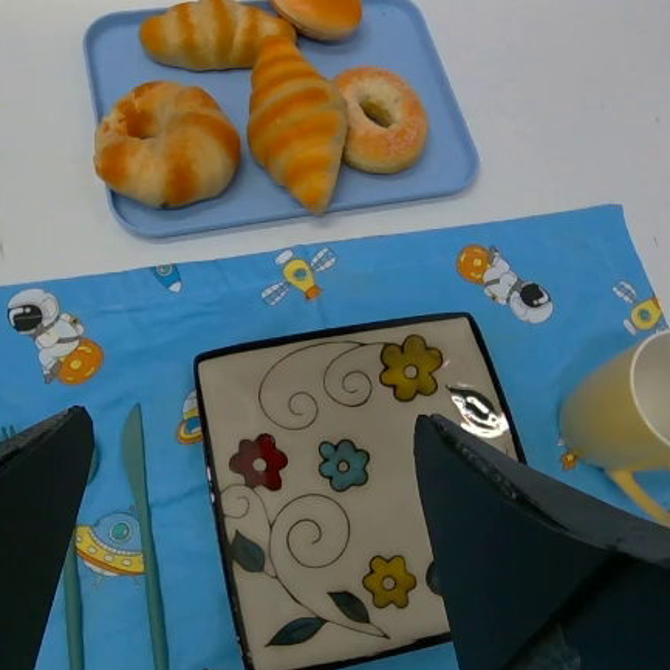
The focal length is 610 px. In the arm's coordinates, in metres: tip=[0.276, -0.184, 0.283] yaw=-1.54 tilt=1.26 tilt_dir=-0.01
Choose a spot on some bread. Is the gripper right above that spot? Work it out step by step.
Bread: at (212, 33)
Going straight down, the gripper lands at: (222, 525)
Gap right in the picture ~ -0.026 m
Gap up in the picture ~ 0.386 m
Picture right, in the arm's axes = (cos(yaw), sin(yaw)) = (cos(-1.54), sin(-1.54)) = (0.031, -1.000)
Picture up, in the arm's axes = (-sin(yaw), cos(yaw)) = (1.000, 0.031)
Move = gap right * picture right + gap up * picture up = -0.026 * (0.031, -1.000) + 0.386 * (1.000, 0.031) = (0.385, 0.038) m
Goal = tip + move = (0.276, -0.184) + (0.385, 0.038) = (0.661, -0.146) m
Length of the move = sqrt(0.385**2 + 0.038**2) = 0.387 m
Lined up (within 0.02 m)? 0.387 >= 0.02, so no
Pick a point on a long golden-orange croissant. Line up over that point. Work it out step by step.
Long golden-orange croissant: at (296, 133)
Going straight down, the gripper lands at: (222, 525)
Gap right in the picture ~ 0.040 m
Gap up in the picture ~ 0.273 m
Picture right, in the arm's axes = (cos(yaw), sin(yaw)) = (cos(-1.54), sin(-1.54)) = (0.031, -1.000)
Picture up, in the arm's axes = (-sin(yaw), cos(yaw)) = (1.000, 0.031)
Move = gap right * picture right + gap up * picture up = 0.040 * (0.031, -1.000) + 0.273 * (1.000, 0.031) = (0.274, -0.032) m
Goal = tip + move = (0.276, -0.184) + (0.274, -0.032) = (0.550, -0.216) m
Length of the move = sqrt(0.274**2 + (-0.032)**2) = 0.276 m
Lined up to begin with (within 0.02 m)? 0.276 >= 0.02, so no
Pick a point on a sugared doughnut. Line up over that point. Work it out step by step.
Sugared doughnut: at (389, 121)
Going straight down, the gripper lands at: (222, 525)
Gap right in the picture ~ 0.121 m
Gap up in the picture ~ 0.318 m
Picture right, in the arm's axes = (cos(yaw), sin(yaw)) = (cos(-1.54), sin(-1.54)) = (0.031, -1.000)
Picture up, in the arm's axes = (-sin(yaw), cos(yaw)) = (1.000, 0.031)
Move = gap right * picture right + gap up * picture up = 0.121 * (0.031, -1.000) + 0.318 * (1.000, 0.031) = (0.322, -0.111) m
Goal = tip + move = (0.276, -0.184) + (0.322, -0.111) = (0.598, -0.295) m
Length of the move = sqrt(0.322**2 + (-0.111)**2) = 0.341 m
Lined up to begin with (within 0.02 m)? 0.341 >= 0.02, so no
